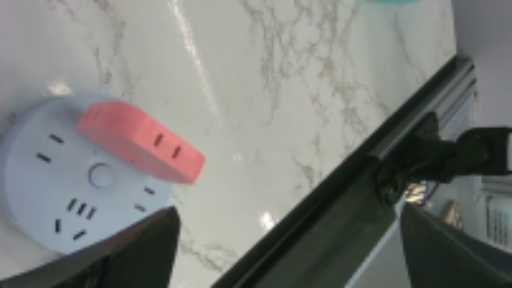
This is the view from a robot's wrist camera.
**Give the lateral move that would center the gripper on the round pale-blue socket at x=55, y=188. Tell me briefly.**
135 millimetres left, roughly.

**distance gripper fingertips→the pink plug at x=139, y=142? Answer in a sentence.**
It's 96 millimetres.

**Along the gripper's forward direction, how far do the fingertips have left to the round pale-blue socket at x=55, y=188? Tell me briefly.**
Estimated 50 millimetres.

